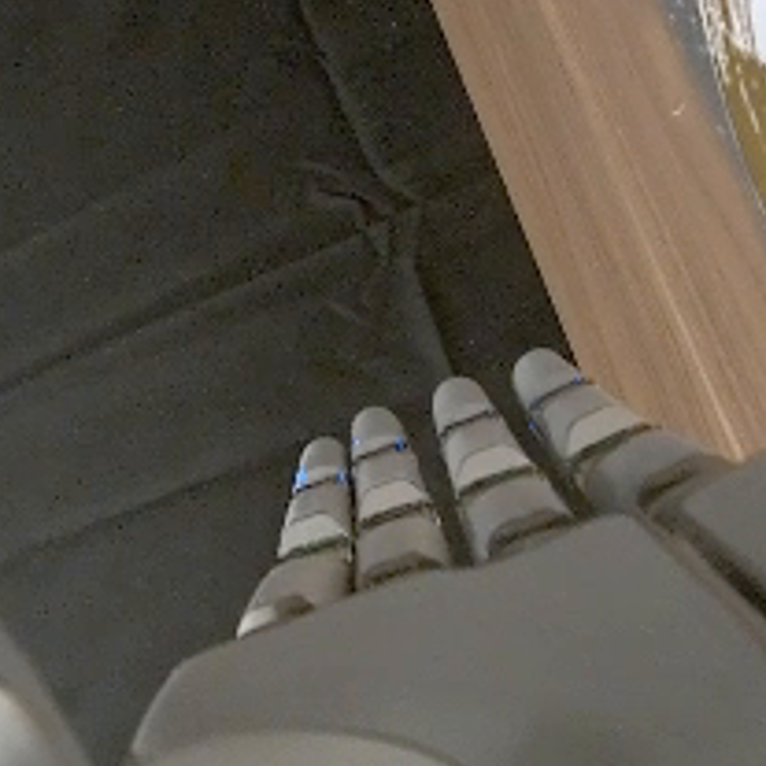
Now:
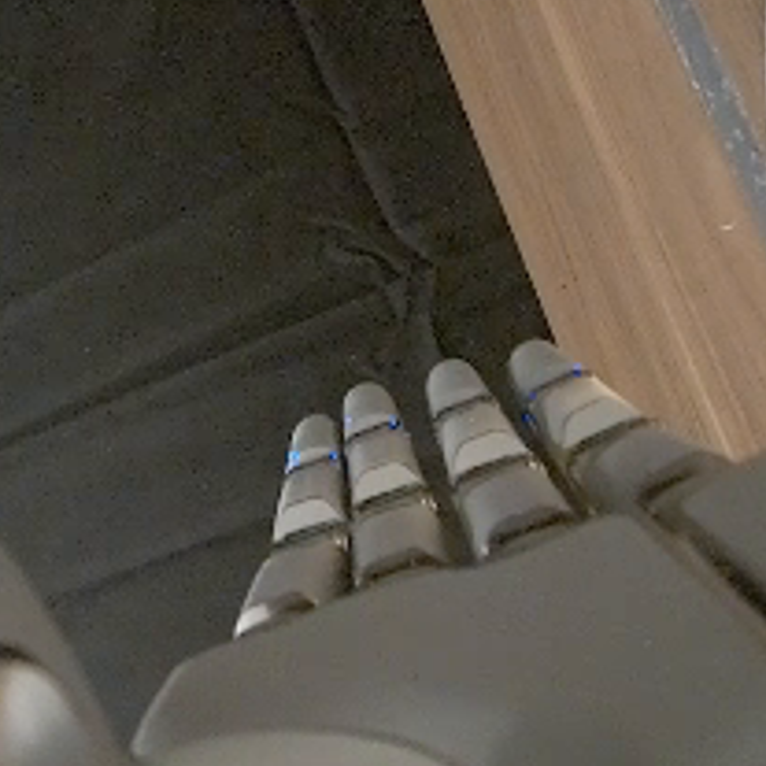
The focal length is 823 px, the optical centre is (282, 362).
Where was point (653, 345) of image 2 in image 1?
[625, 261]
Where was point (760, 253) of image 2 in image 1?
[706, 130]
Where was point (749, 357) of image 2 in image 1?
[708, 250]
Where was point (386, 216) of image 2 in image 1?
[368, 157]
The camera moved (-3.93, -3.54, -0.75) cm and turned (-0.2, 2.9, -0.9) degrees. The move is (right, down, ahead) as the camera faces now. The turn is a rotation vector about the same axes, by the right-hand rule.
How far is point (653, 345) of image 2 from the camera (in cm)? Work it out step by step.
Match in image 1: (625, 261)
Lens distortion: small, but non-square pixels can throw off triangulation
Estimated depth ~ 40.7 cm
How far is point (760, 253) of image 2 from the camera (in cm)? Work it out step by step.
Match in image 1: (706, 130)
Lens distortion: small, but non-square pixels can throw off triangulation
Estimated depth ~ 29.6 cm
